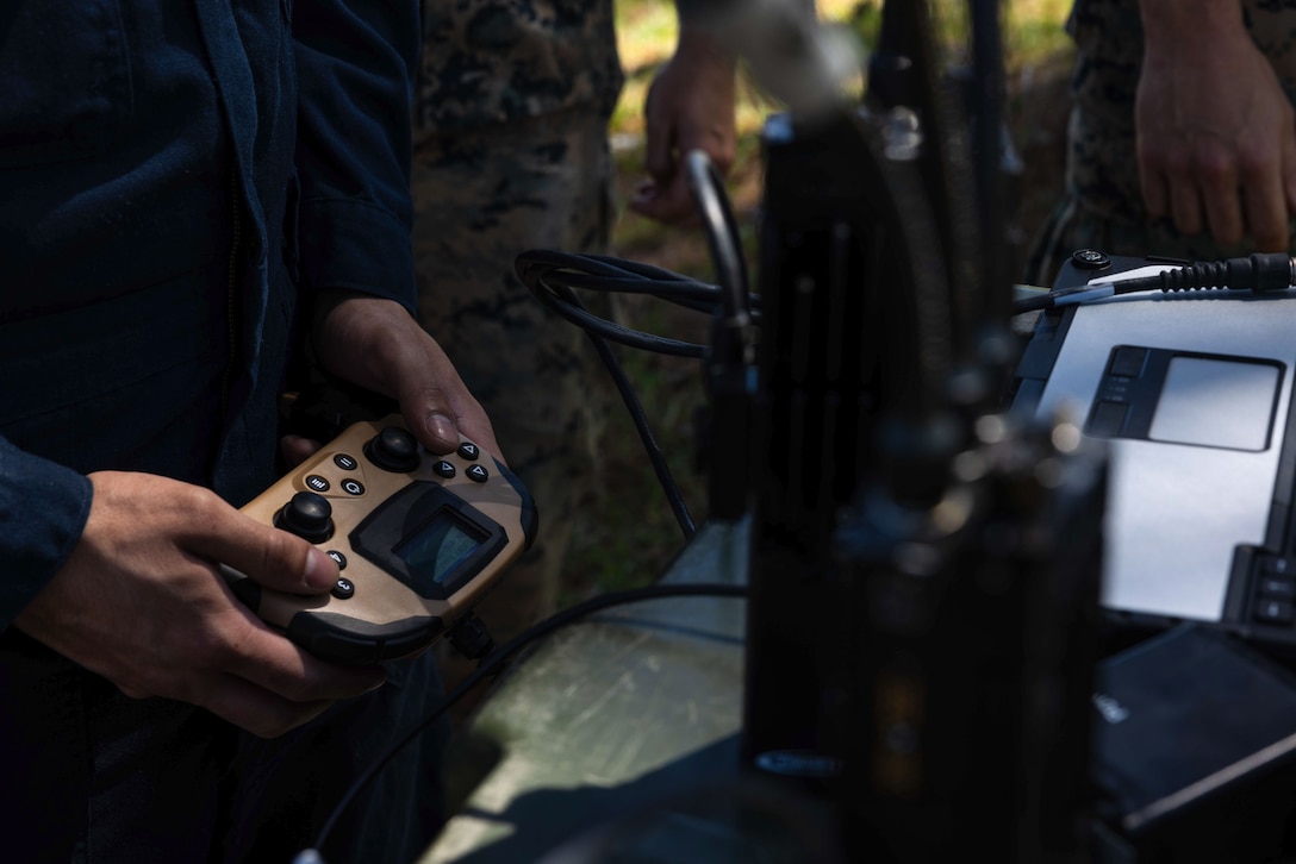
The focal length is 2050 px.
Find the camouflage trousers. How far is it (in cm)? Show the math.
Location: (510, 324)
Edge pixels: (505, 126), (536, 619)
Size in pixels = √((536 − 505)² + (619 − 126)²) = 494 px
Actual size ≈ 45.9 cm
Distance from the camera = focal length × actual size / size in pixels = 2050 × 45.9 / 494 = 190.5 cm
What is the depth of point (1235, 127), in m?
1.545
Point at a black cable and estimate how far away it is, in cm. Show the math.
Location: (600, 332)
Edge pixels: (574, 254), (693, 528)
Size in pixels = √((693 − 574)² + (528 − 254)²) = 299 px
Actual size ≈ 16.6 cm
Distance from the camera = focal length × actual size / size in pixels = 2050 × 16.6 / 299 = 113.8 cm
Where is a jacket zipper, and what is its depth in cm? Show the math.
Location: (231, 298)
Edge pixels: (223, 427), (236, 169)
Size in pixels = √((236 − 223)² + (427 − 169)²) = 258 px
Actual size ≈ 14.8 cm
Distance from the camera = focal length × actual size / size in pixels = 2050 × 14.8 / 258 = 117.6 cm
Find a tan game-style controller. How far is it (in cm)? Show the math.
Location: (392, 540)
Edge pixels: (249, 605), (518, 483)
Size in pixels = √((518 − 249)² + (605 − 483)²) = 295 px
Actual size ≈ 15.7 cm
Distance from the camera = focal length × actual size / size in pixels = 2050 × 15.7 / 295 = 109.1 cm
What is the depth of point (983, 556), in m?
0.714
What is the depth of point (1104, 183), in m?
1.876
